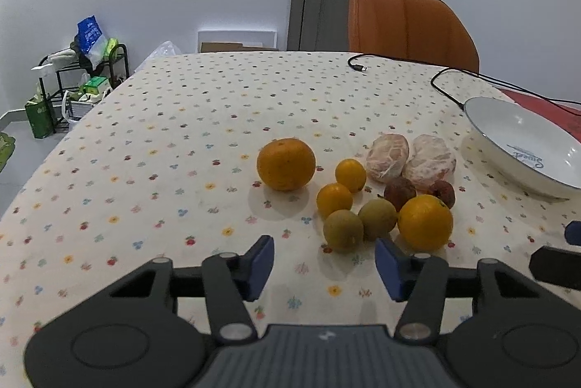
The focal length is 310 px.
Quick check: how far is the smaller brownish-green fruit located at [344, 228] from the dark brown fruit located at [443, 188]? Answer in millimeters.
94mm.
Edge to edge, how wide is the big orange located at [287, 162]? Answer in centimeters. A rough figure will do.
4cm.
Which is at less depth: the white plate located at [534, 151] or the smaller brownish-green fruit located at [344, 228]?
The smaller brownish-green fruit.
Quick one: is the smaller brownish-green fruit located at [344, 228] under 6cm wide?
Yes.
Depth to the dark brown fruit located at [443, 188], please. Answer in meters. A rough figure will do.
0.23m.
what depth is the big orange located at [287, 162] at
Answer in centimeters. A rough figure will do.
22cm.
